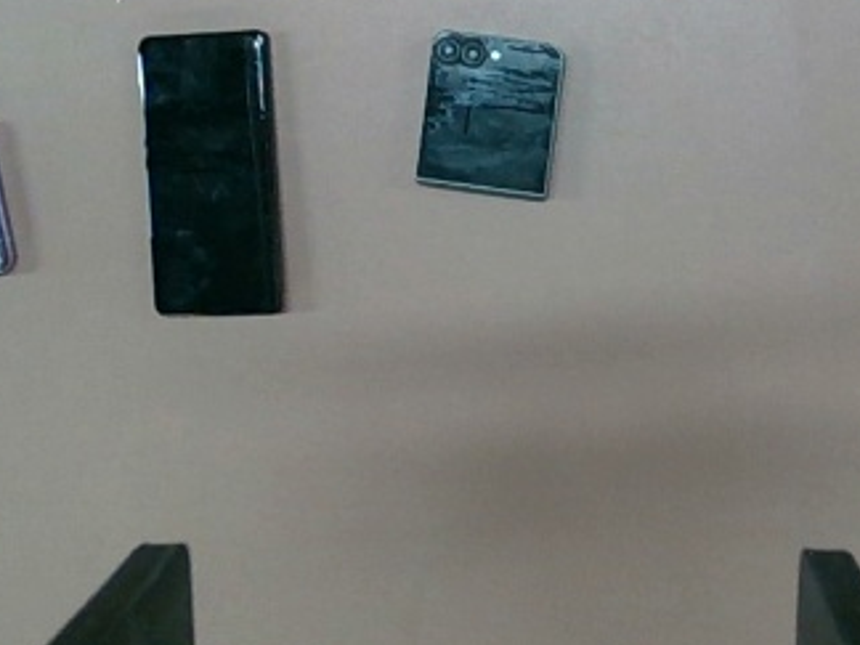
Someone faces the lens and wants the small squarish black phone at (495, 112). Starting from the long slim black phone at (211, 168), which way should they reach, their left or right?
left
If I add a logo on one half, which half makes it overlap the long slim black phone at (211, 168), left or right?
left
